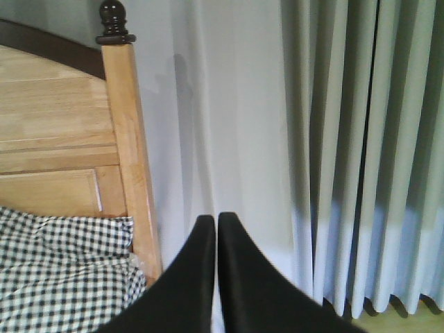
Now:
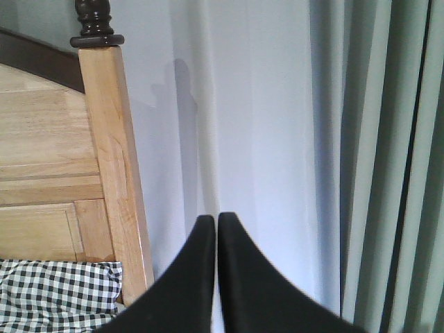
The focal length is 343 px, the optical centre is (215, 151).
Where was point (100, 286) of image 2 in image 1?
[116, 235]
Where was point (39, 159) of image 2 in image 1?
[68, 133]
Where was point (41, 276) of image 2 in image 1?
[69, 227]
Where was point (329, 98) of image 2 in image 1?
[300, 87]
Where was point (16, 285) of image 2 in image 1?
[49, 234]
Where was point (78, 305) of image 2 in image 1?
[98, 249]
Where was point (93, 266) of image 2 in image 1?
[109, 220]
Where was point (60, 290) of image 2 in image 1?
[83, 238]
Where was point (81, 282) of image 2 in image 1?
[100, 232]
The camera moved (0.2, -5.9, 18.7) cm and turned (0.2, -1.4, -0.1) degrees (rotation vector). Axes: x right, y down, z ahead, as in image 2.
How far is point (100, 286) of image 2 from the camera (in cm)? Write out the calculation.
Same point in image 1: (116, 235)
Lens distortion: small
Without the rotation = (116, 235) rotated by (-0.2, 1.4, 0.1) degrees = (125, 236)
Disparity in y = 236 − 286 = -50 px
Pixels from centre = 236 − 151 = 85 px
Depth = (focal length × move down − pixels from centre × move ahead) / disparity = (343 × (-5.9) − 85 × 18.7) / (-50) = (-2023.7 − 1589.5) / (-50) = -3613.2 / (-50) = 72.3 cm
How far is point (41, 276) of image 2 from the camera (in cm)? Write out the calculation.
Same point in image 1: (69, 227)
Lens distortion: small
Without the rotation = (69, 227) rotated by (-0.2, 1.4, 0.1) degrees = (79, 227)
Disparity in y = 227 − 276 = -49 px
Pixels from centre = 227 − 151 = 76 px
Depth = (focal length × move down − pixels from centre × move ahead) / disparity = (343 × (-5.9) − 76 × 18.7) / (-49) = (-2023.7 − 1421.2) / (-49) = -3444.9 / (-49) = 70.3 cm
